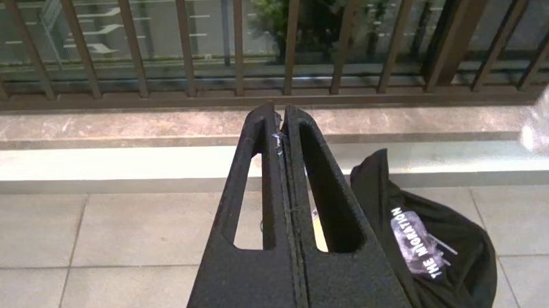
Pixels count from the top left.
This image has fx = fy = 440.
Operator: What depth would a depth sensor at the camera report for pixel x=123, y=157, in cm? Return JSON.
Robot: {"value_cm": 124}
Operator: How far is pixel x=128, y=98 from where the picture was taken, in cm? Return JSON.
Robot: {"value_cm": 114}
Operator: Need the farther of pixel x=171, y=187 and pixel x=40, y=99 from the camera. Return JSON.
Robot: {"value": "pixel x=171, y=187"}
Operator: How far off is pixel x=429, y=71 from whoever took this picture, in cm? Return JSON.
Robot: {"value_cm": 117}
